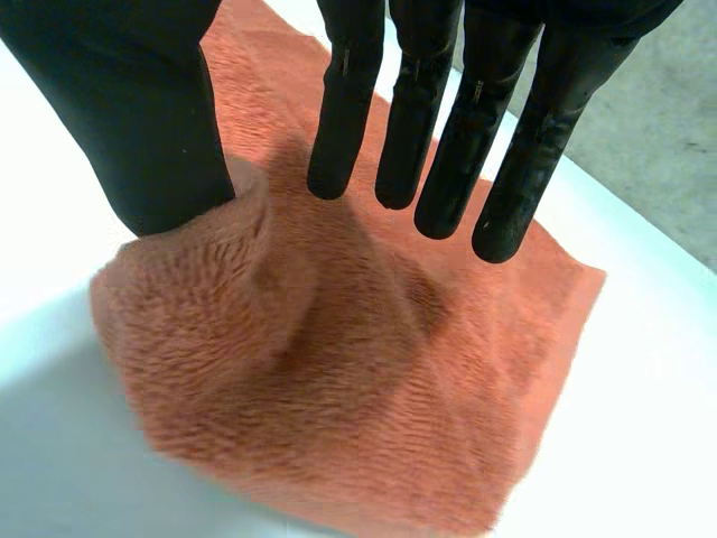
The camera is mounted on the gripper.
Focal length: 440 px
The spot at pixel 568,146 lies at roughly 26 inches from the camera.
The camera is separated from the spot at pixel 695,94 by 23 inches.
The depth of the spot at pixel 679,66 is 23 inches.
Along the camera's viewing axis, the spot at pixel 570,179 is 24 inches out.
